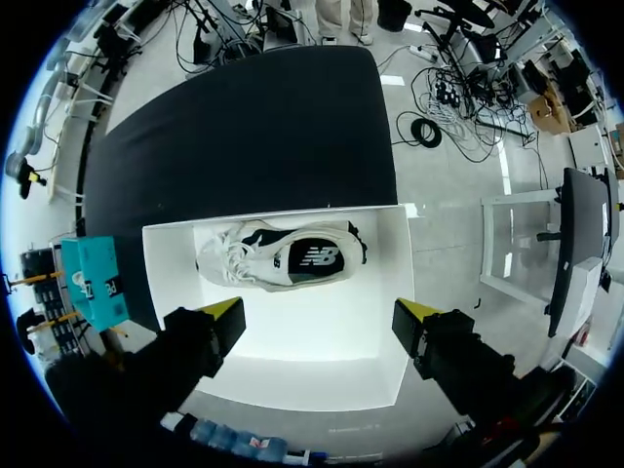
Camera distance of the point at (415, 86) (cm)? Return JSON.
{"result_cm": 101.8}
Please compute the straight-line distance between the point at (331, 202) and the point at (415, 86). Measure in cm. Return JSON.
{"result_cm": 128.2}
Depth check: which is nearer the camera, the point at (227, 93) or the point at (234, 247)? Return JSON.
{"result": "point at (234, 247)"}
